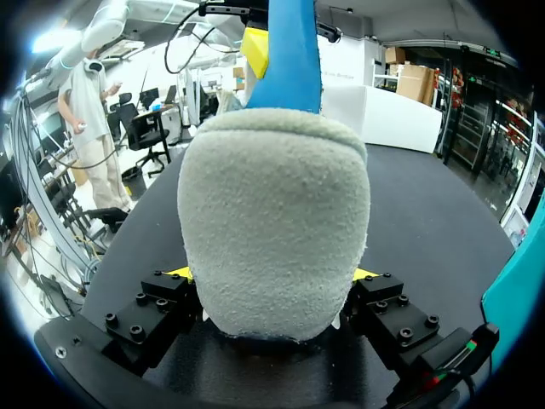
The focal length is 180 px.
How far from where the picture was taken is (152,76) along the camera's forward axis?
3.07 metres

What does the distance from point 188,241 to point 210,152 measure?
1.23 inches

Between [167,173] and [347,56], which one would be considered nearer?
[167,173]

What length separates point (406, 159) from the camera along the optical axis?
12.94 inches

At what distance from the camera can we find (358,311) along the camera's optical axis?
0.07 metres

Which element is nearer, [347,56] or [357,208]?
[357,208]

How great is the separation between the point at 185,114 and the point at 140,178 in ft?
3.16

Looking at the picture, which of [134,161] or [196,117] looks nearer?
[196,117]

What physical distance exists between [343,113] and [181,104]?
79.48 inches

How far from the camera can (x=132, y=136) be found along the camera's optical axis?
1.51m

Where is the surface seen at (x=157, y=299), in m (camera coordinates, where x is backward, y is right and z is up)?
(-0.059, -0.052, -0.044)

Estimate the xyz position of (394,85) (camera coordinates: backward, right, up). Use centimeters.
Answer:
(-291.2, 288.2, 275.1)

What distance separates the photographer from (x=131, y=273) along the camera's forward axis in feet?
0.39

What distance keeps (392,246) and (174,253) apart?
0.685 ft

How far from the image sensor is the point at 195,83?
63.79 inches

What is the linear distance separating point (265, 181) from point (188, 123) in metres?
2.28

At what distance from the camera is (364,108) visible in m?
0.33

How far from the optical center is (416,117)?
32.7 centimetres

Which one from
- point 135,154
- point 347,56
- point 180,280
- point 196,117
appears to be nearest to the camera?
point 180,280

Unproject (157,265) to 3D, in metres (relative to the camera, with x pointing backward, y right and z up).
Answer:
(-0.130, -0.104, -0.058)

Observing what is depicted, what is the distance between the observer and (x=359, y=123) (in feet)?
1.21

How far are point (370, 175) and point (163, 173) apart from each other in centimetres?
34.3

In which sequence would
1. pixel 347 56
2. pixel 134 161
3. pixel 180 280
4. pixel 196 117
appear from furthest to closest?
pixel 347 56 → pixel 134 161 → pixel 196 117 → pixel 180 280
